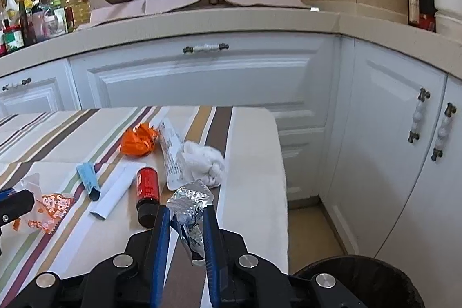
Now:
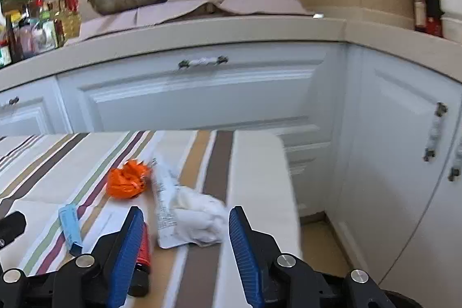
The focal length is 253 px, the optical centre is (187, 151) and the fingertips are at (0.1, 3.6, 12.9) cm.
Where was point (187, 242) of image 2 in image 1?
[191, 183]
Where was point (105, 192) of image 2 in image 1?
[119, 151]
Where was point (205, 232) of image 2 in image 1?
[206, 176]
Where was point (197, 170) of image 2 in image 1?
[200, 134]
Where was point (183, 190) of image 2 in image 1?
[188, 143]
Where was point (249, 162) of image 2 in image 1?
[244, 130]
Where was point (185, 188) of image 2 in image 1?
[190, 142]
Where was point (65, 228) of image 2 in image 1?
[84, 179]
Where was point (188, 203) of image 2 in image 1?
[192, 151]
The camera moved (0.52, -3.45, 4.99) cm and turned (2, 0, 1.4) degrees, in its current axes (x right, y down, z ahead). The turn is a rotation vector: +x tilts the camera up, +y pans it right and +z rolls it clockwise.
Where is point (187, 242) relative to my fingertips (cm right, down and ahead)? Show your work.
Match in image 1: (191, 183)
Lens distortion: too large to triangulate
Estimated depth: about 21.0 cm
Right of the camera: about 0.1 cm
Down from the camera: about 8.0 cm
From the fingertips = (right, down, depth) - fingertips = (0.1, 8.0, 21.0) - (0.1, 3.6, 12.9) = (0.0, 4.4, 8.1) cm
Is that point where the fingertips would close? no
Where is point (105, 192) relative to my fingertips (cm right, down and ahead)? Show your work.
Match in image 1: (119, 151)
Lens distortion: small
Without the rotation = (119, 151) rotated by (-2, 0, -1.4) degrees = (119, 161)
Shift in y = 161 - 192 = -31 px
Pixels from centre = 161 - 151 = 10 px
Depth = (focal length * move down - pixels from centre * move ahead) / shift = (253 * (-3.45) - 10 * 4.99) / (-31) = (-872.85 - 49.9) / (-31) = -922.75 / (-31) = 29.8 cm
Right of the camera: about -10.1 cm
Down from the camera: about 5.1 cm
From the fingertips = (right, down, depth) - fingertips = (-10.1, 5.1, 29.8) - (0.1, 3.6, 12.9) = (-10.2, 1.5, 16.9) cm
Is that point where the fingertips would close? no
